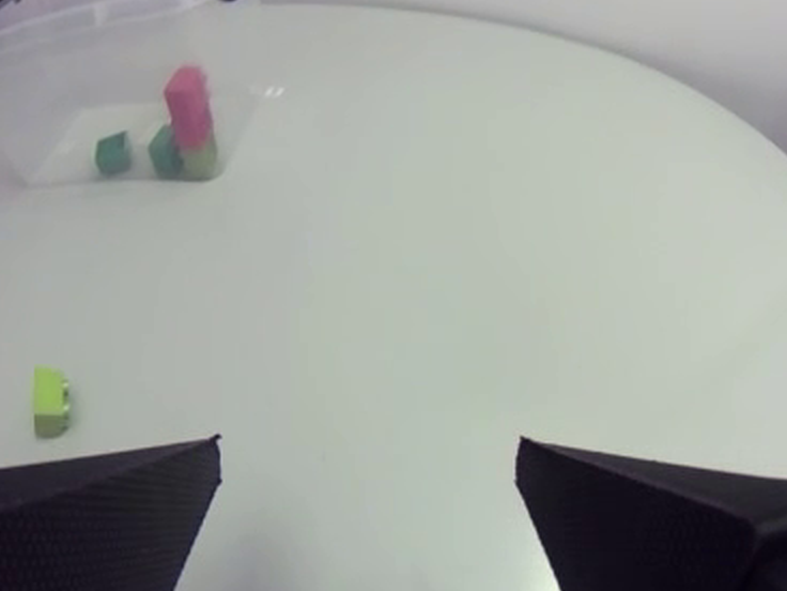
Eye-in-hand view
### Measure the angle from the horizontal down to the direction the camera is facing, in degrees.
55

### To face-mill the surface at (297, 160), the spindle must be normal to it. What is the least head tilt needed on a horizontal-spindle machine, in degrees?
90

